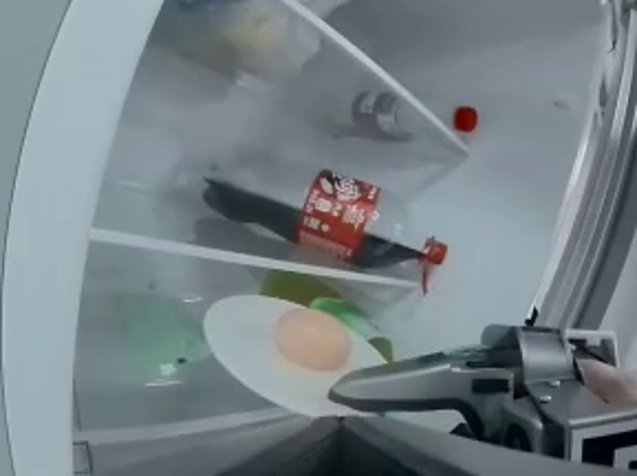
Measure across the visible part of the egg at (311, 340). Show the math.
True size ≈ 5.5 cm
Edge pixels: (274, 340), (349, 340)
Apparent size = 349 - 274 = 75 px
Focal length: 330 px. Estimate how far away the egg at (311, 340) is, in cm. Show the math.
Distance = focal length × true size / apparent size = 330 × 5.5 / 75 = 24.2 cm
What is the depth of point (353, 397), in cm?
19.6
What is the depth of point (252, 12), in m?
0.299
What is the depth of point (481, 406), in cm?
17.6
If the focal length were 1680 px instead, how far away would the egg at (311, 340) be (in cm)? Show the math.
Distance = focal length × true size / apparent size = 1680 × 5.5 / 75 = 123.2 cm
